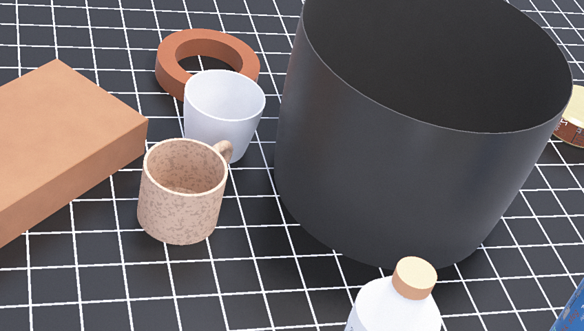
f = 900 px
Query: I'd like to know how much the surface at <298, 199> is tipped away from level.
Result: About 83°
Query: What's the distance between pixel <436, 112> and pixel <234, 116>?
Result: About 23.0 cm
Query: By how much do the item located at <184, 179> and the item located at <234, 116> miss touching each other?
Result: About 0.9 cm
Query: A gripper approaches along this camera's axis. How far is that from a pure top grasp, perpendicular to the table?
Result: About 49°
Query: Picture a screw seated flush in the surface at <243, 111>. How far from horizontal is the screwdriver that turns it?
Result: About 9°
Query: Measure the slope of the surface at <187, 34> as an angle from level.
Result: About 0°
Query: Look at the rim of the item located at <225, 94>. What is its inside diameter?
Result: About 7.7 cm
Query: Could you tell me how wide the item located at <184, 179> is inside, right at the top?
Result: About 7.0 cm
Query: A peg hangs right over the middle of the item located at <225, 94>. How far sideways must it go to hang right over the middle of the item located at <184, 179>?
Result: About 11.3 cm
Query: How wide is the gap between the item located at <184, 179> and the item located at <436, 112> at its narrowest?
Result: About 4.4 cm
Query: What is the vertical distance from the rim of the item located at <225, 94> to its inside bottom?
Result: About 6.1 cm
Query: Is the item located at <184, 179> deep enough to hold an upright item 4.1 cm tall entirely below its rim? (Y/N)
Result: Y
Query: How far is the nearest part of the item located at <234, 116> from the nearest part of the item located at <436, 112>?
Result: About 1.5 cm
